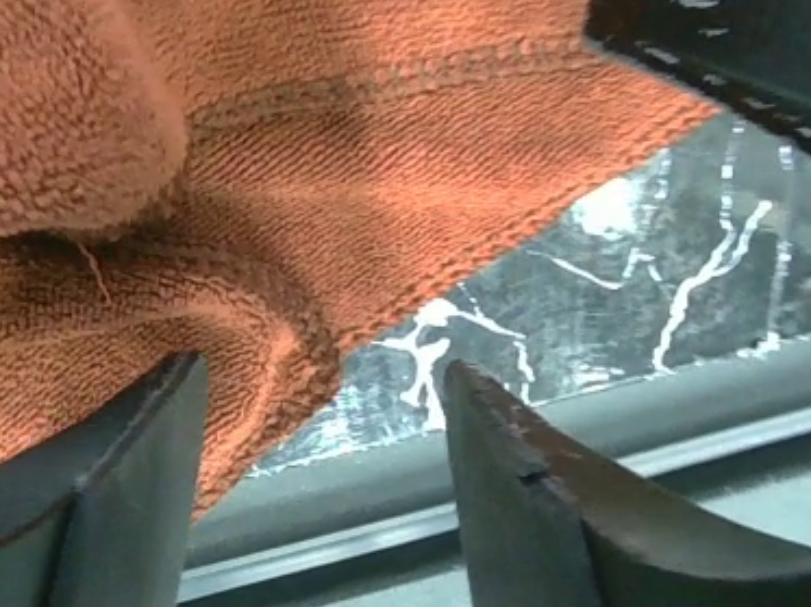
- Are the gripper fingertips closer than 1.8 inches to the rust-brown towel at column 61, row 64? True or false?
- False
